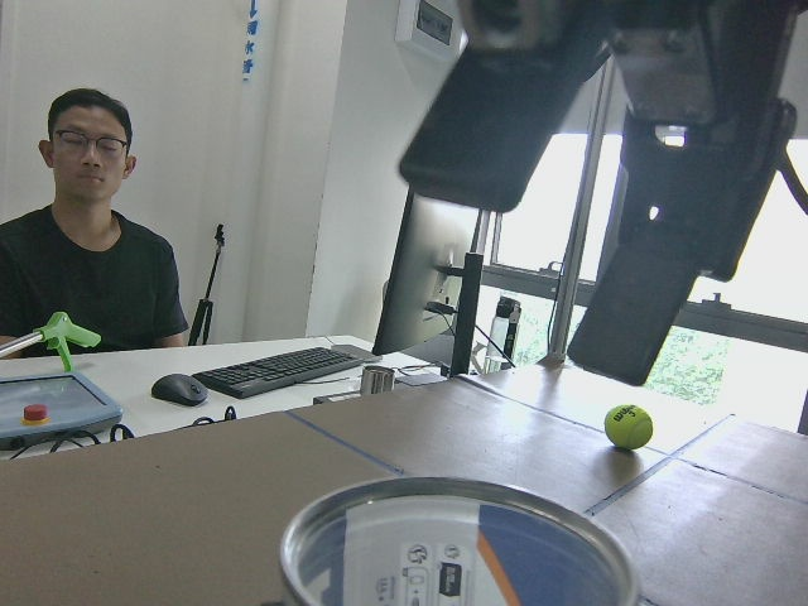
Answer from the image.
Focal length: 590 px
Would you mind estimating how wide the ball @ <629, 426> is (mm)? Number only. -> 63
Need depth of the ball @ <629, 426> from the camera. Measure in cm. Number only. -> 83.2
